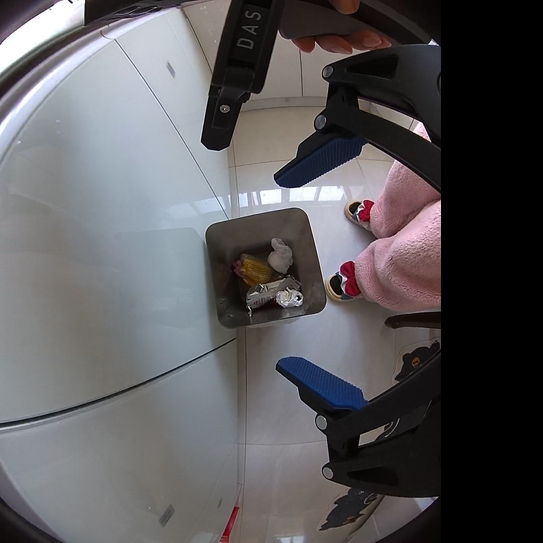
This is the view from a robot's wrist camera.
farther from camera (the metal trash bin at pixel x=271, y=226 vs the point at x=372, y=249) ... the point at x=372, y=249
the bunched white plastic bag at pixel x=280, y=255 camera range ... 483 mm
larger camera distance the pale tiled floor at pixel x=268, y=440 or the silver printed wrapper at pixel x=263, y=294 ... the pale tiled floor
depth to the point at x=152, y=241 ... 221 mm
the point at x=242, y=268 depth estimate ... 514 mm
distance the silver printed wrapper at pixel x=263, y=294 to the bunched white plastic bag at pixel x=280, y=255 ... 102 mm
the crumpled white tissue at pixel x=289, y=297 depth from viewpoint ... 454 mm
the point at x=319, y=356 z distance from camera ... 616 mm
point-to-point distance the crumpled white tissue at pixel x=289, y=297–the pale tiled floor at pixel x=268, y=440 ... 596 mm
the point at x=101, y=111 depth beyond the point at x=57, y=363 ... 36 mm
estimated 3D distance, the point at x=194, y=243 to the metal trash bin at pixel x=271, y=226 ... 166 mm
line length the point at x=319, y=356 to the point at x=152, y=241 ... 661 mm
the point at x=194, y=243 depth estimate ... 348 mm
